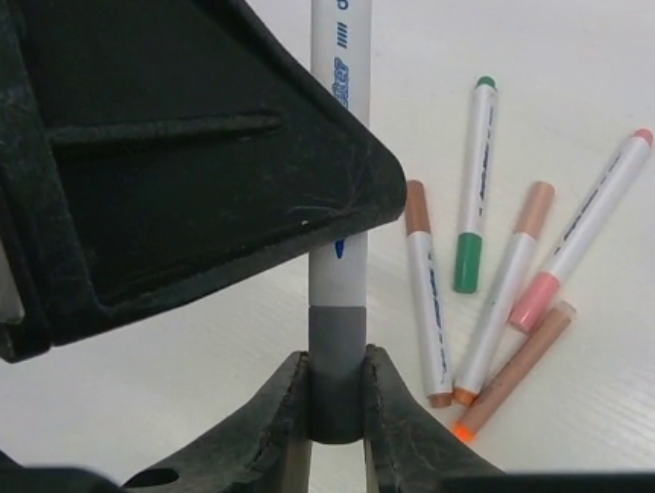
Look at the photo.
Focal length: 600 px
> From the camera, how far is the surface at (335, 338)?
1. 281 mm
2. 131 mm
2
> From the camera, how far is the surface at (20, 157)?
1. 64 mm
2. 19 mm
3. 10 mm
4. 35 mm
1
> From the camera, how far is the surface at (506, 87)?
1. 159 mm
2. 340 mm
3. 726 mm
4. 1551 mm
2
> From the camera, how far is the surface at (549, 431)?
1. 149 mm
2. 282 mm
2
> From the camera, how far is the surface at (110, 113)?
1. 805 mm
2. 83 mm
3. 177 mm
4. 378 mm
2
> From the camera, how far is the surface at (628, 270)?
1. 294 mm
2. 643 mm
1
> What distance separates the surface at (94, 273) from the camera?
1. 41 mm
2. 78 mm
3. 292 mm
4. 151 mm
2
